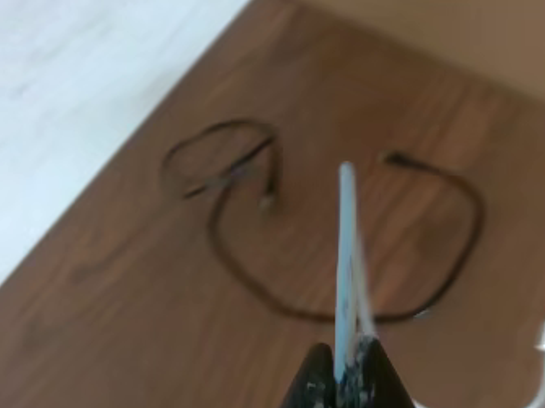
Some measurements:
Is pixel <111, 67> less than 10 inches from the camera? no
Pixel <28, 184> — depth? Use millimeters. It's 564 millimeters away.
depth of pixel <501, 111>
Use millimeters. Approximately 466 millimeters.
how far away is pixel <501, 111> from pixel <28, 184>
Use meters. About 0.472 meters.
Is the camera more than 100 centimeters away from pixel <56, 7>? no
